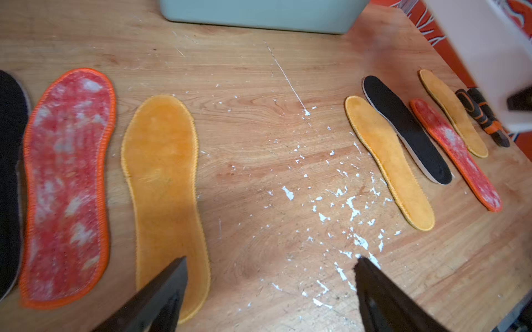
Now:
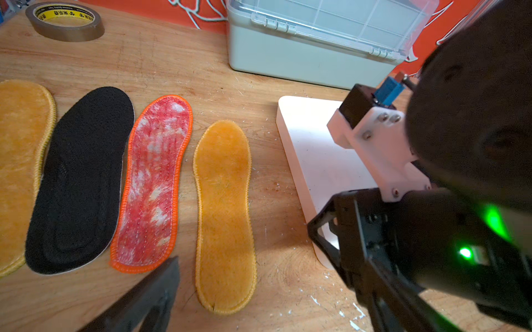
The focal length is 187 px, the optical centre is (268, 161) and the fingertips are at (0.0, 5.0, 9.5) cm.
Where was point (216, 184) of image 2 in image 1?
[154, 180]
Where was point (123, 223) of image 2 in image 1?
[33, 252]
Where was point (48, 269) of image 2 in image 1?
out of view
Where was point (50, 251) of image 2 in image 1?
out of view
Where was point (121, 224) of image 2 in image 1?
[29, 254]
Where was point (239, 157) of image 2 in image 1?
[181, 142]
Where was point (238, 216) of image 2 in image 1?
[184, 215]
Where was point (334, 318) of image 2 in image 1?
[297, 300]
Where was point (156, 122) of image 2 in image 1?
[63, 110]
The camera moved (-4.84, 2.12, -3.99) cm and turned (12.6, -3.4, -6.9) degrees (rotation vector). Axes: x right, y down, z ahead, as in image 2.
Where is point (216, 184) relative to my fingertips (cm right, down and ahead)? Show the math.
Same point in image 1: (154, 180)
Lens distortion: small
Without the rotation = (154, 180) rotated by (-12.6, 3.4, 6.9) degrees = (161, 208)
Parallax in x = 161 - 216 = -55 px
Pixels from centre = 161 - 268 = -107 px
Depth = (focal length · move right - pixels from centre · move ahead) / parallax = (187 · (-4.84) - (-107) · (-3.99)) / (-55) = (-905.08 - 426.93) / (-55) = -1332.01 / (-55) = 24.2 cm
Right of the camera ≈ -6.7 cm
Down from the camera ≈ 2.8 cm
Offset = (right, down, depth) - fingertips = (-6.7, 2.8, 24.2) - (0.0, 5.0, 9.5) = (-6.7, -2.2, 14.7) cm
Between the fingers? no
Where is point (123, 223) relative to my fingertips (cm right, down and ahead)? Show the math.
Same point in image 1: (33, 252)
Lens distortion: small
Without the rotation = (33, 252) rotated by (-12.6, 3.4, 6.9) degrees = (22, 268)
Parallax in x = 22 - 123 = -101 px
Pixels from centre = 22 - 268 = -246 px
Depth = (focal length · move right - pixels from centre · move ahead) / parallax = (187 · (-4.84) - (-246) · (-3.99)) / (-101) = (-905.08 - 981.54) / (-101) = -1886.62 / (-101) = 18.7 cm
Right of the camera ≈ -14.6 cm
Down from the camera ≈ 6.0 cm
Offset = (right, down, depth) - fingertips = (-14.6, 6.0, 18.7) - (0.0, 5.0, 9.5) = (-14.6, 1.0, 9.2) cm
Between the fingers? no
